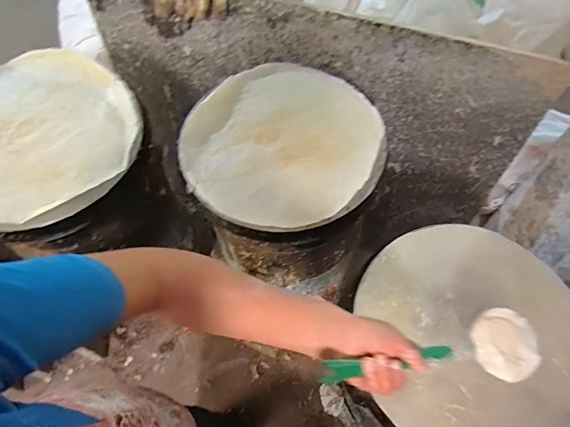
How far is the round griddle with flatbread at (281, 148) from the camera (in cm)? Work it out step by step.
Edges: (177, 148), (386, 148)
Physical size ≈ 39.3 cm
Size in the image = 386 - 177 = 209 px
Focal length ≈ 400 px
Distance = focal length · physical size / size in the image = 400 · 39.3 / 209 = 75.2 cm
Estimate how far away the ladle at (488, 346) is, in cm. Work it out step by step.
Edges: (322, 361), (542, 361)
Physical size ≈ 25.7 cm
Size in the image = 542 - 322 = 220 px
Distance = focal length · physical size / size in the image = 400 · 25.7 / 220 = 46.7 cm
